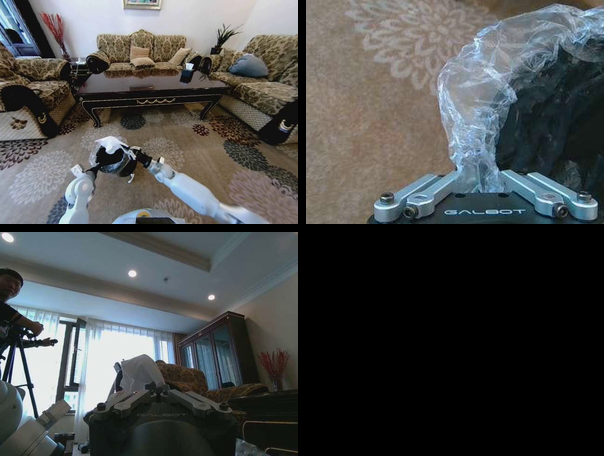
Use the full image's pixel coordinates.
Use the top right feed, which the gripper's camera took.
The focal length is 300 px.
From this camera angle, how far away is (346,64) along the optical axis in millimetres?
572

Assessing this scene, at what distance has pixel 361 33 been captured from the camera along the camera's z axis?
0.63m

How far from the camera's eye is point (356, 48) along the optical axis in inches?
23.76

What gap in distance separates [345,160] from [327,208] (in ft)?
0.25

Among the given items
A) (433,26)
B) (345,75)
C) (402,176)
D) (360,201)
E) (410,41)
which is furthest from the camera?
(433,26)

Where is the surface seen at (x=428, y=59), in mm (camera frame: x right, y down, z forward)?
(-61, -120, 671)

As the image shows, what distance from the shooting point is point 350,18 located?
643 millimetres

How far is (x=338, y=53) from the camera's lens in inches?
22.75

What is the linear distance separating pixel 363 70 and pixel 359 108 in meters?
0.09

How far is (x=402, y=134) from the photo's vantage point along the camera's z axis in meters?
0.54

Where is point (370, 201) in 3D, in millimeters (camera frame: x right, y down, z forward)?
(-128, 135, 450)

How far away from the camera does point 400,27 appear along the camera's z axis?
694mm

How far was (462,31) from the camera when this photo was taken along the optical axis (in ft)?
2.58

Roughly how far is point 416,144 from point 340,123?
135 mm

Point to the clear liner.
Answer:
[474, 104]

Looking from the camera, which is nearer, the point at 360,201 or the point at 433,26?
the point at 360,201

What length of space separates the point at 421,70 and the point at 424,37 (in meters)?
0.11
